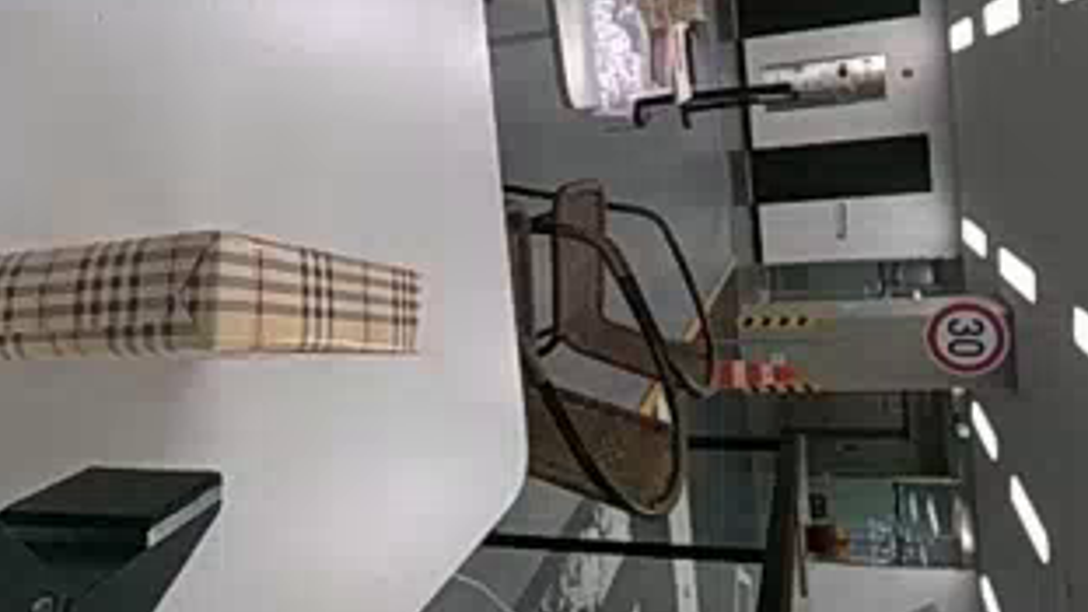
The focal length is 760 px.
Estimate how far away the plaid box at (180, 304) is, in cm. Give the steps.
Actual span ≈ 3.0 cm
Edges: (179, 232), (182, 351)
Span in pixels = √((182 - 179)² + (351 - 232)²) = 119 px
Depth = focal length · actual span / span in pixels = 760 · 3.0 / 119 = 19.2 cm
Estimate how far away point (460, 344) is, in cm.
53.6
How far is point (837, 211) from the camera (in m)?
9.646
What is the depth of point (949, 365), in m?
4.510
